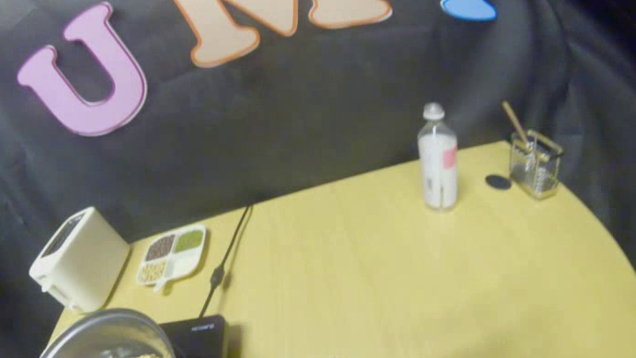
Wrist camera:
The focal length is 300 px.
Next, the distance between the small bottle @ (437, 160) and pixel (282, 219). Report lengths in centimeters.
Straight line: 32.6 centimetres.
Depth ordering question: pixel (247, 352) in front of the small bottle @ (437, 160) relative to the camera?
yes
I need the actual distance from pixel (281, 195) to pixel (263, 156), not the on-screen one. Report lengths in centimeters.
About 11.2 centimetres, straight-line.
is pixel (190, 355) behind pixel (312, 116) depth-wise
no
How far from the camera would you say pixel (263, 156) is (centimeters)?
Its depth is about 58.7 centimetres.
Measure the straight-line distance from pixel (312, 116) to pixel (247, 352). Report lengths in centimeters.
I get 46.7 centimetres.
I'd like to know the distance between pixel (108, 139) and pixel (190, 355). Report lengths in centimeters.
Best guess: 49.7 centimetres.
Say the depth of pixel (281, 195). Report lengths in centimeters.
Around 64.3 centimetres.
